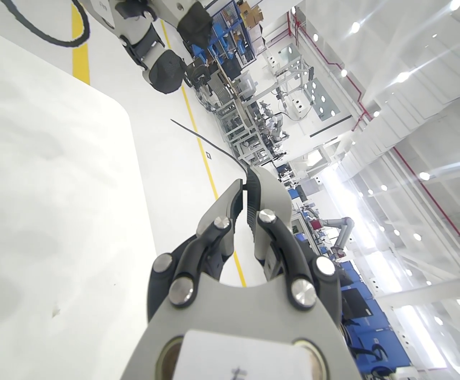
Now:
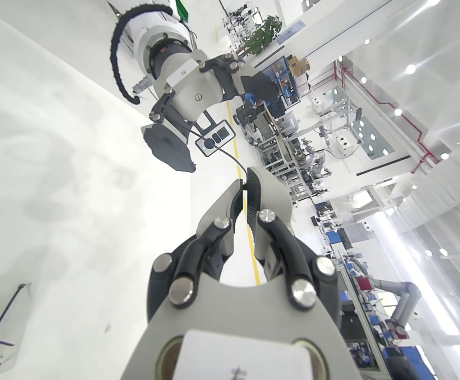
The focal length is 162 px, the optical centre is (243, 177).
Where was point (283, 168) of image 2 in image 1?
[244, 134]
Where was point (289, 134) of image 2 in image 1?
[247, 98]
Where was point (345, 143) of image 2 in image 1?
[300, 106]
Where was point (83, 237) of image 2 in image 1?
out of view
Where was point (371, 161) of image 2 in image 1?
[322, 122]
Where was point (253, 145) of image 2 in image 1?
[210, 112]
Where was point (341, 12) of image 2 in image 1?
out of view
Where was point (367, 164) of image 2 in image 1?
[318, 125]
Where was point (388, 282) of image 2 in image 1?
[333, 220]
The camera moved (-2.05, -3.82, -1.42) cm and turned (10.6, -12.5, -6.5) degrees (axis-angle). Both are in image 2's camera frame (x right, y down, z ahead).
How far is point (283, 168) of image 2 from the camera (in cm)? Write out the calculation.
Match in image 1: (244, 134)
Lens distortion: small
Without the rotation = (244, 134) rotated by (-10.6, 12.5, 6.5) degrees = (283, 167)
Disparity in y = 167 - 168 = -1 px, too small to triangulate
Depth by eye ≈ 422.9 cm
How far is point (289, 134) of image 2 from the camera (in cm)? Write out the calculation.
Match in image 1: (247, 98)
Lens distortion: small
Without the rotation = (247, 98) rotated by (-10.6, 12.5, 6.5) degrees = (289, 133)
Disparity in y = 133 - 134 = -1 px, too small to triangulate
Depth by eye ≈ 467.7 cm
